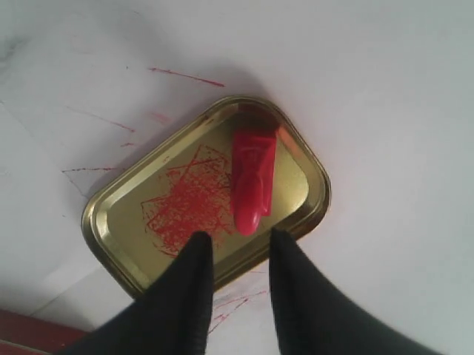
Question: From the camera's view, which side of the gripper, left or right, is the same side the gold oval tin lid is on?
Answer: Left

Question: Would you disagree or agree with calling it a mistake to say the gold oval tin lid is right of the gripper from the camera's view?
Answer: Agree

